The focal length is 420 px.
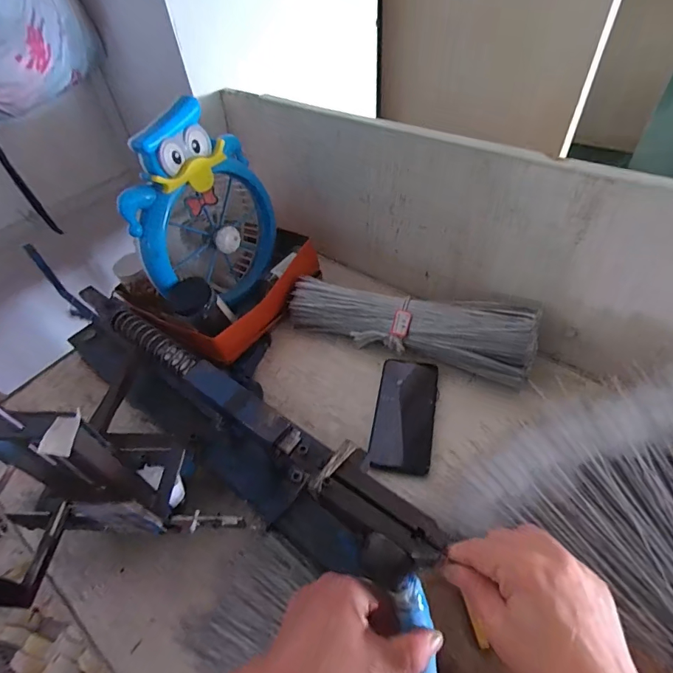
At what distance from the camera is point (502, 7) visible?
1118 mm

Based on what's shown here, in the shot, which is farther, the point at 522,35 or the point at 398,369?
the point at 522,35

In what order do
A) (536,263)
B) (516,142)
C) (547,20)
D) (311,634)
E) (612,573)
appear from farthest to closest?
(516,142)
(547,20)
(536,263)
(612,573)
(311,634)

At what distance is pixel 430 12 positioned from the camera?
3.668 feet

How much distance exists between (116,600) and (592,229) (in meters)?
0.65

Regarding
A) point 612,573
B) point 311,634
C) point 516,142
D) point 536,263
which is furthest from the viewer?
point 516,142

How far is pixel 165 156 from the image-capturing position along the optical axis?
494mm

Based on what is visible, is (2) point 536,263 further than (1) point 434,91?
No

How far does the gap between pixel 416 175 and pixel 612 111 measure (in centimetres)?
200.2

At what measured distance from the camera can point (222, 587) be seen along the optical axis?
429 mm

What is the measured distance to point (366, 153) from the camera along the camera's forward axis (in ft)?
1.91

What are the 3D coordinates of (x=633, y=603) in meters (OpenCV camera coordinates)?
(0.257, 0.231, 0.360)

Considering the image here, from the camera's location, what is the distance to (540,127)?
1.30 metres

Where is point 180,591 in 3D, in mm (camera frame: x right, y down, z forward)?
(-165, 269, 439)

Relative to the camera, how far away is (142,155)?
49.4 cm

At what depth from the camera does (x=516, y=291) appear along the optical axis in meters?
0.56

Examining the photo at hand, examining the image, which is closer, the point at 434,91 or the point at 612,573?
the point at 612,573

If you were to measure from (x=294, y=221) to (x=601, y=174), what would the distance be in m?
0.48

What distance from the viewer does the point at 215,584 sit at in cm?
43.5

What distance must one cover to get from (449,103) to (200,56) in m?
0.90

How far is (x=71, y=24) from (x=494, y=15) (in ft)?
3.48

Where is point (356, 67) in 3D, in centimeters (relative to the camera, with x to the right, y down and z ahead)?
(4.2, -57.3, 88.5)

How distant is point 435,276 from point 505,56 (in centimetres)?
97.0
